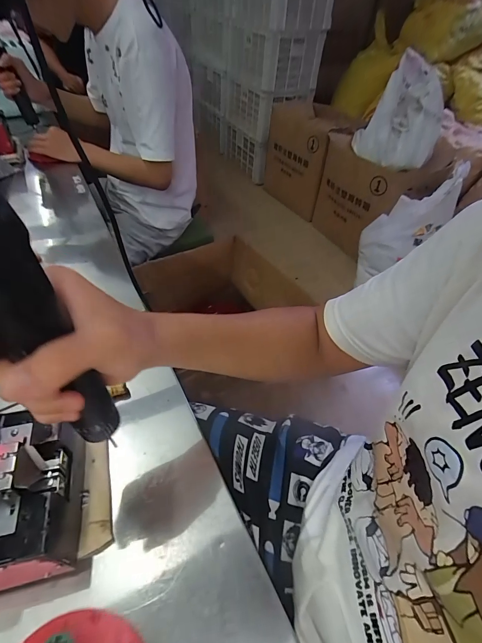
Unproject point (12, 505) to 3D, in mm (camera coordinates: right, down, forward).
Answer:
(-175, 141, 254)

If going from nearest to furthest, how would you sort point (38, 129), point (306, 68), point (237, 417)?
point (237, 417) < point (38, 129) < point (306, 68)

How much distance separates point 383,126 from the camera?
1.539m

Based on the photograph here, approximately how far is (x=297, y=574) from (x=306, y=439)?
0.608 ft

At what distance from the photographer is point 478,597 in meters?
0.207

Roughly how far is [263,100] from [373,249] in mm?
1381

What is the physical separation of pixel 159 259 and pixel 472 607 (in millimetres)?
962

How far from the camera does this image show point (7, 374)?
0.541 feet

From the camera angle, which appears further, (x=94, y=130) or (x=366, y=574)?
(x=94, y=130)

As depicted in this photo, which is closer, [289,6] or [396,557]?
[396,557]

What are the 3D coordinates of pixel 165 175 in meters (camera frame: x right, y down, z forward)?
(-0.192, -0.369, 0.841)

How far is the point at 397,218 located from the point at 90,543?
1.403 meters

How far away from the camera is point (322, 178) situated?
1.950 meters

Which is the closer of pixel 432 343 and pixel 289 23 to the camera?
pixel 432 343

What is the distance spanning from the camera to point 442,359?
0.267 meters

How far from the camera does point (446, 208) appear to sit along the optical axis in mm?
1324

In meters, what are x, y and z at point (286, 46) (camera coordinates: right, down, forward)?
(0.266, -1.615, 1.948)

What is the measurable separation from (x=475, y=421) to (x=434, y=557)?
0.112 metres

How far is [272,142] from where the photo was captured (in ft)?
7.166

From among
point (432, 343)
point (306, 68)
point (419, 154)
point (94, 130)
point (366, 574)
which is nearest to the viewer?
point (432, 343)

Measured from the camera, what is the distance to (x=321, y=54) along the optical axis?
2.143 metres

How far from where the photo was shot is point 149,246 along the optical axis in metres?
1.024

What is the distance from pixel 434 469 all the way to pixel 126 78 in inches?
35.83
